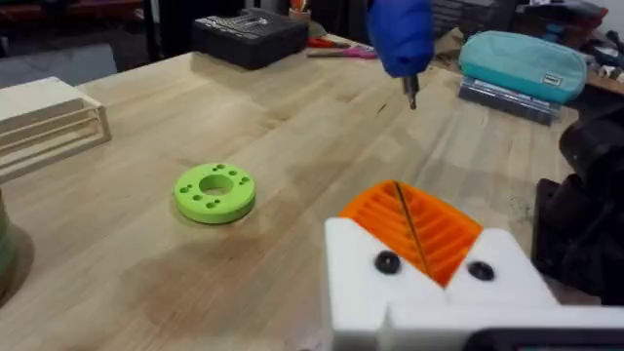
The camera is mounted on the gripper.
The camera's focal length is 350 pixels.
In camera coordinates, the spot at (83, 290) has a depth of 0.301 m.
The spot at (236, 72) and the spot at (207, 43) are 0.107 m apart.
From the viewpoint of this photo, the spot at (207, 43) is 0.742 m away.
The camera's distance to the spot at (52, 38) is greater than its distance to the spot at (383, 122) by 0.743 m.
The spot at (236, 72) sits 0.704 m from the camera.
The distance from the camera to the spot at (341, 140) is 0.553 m.
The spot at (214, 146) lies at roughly 0.494 m from the camera.
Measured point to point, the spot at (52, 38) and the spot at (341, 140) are 1.408 m apart.
